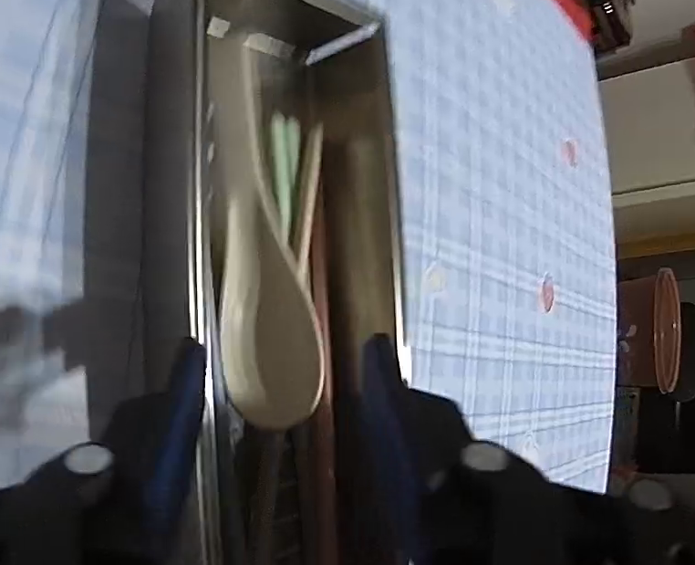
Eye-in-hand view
From the camera, how far is the surface at x=672, y=357, in centimetres?
Around 106.4 centimetres
how far away is the surface at x=36, y=99 from the camera in this shot
Use centimetres.
Around 15.0 centimetres
Quick check: how far is the surface at x=36, y=99 from the surface at x=672, y=357, in centimetres?
Around 123.8 centimetres
Compute the depth of the surface at x=46, y=76 in camera coordinates. Use centimetres.
Around 15.2 centimetres
the surface at x=475, y=534 vs the surface at x=617, y=210, which is further away
The surface at x=617, y=210
Range to the surface at x=356, y=251, in centimetres?
Around 22.7 centimetres
